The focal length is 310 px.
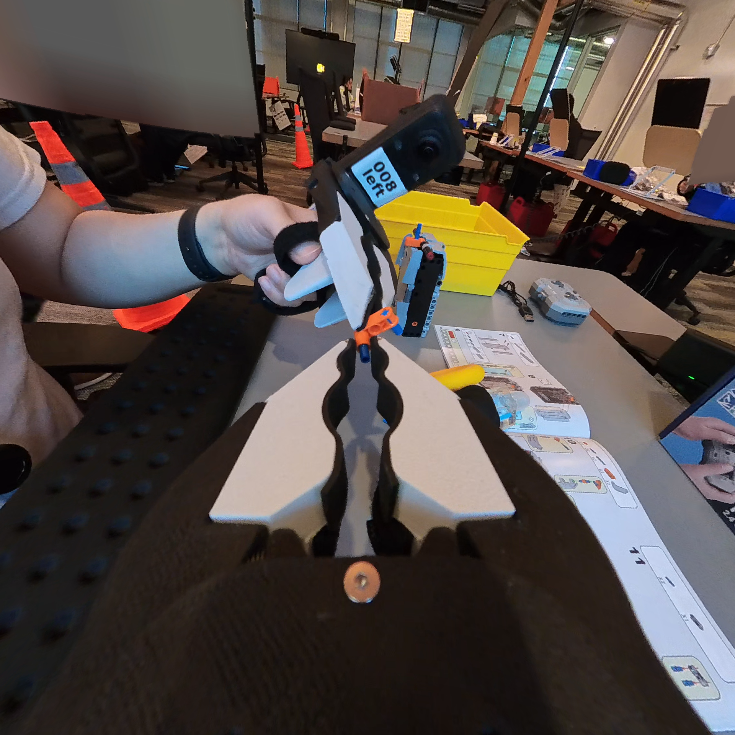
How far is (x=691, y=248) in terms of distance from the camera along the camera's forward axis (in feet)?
6.167

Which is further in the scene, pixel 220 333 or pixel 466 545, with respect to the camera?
pixel 220 333

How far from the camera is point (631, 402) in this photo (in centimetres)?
36.1

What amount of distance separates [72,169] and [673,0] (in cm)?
805.2

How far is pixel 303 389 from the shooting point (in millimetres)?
100

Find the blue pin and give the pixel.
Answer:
(363, 353)

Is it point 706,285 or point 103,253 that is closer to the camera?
point 103,253

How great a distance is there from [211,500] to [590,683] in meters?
0.069

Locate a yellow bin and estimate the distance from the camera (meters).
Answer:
(457, 239), 0.449 meters

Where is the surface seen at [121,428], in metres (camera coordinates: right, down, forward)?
(-0.176, 0.044, 0.221)

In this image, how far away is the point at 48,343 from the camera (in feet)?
1.366

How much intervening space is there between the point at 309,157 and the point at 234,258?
529.6cm

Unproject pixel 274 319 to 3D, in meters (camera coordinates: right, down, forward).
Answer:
(-0.112, -0.057, 0.369)

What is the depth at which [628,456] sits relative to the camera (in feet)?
0.974

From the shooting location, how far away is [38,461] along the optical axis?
22.5 cm

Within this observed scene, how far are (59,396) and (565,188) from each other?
178.64 inches

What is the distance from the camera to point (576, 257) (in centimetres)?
269.7

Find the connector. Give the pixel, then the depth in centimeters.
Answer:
(376, 322), 15.1 centimeters

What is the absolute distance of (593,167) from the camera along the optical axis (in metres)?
2.226

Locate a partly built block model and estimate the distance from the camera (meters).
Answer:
(418,290), 0.356 meters

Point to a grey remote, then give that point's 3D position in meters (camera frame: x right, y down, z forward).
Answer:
[559,300], at (0.292, -0.102, 0.470)

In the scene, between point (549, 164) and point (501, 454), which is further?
point (549, 164)
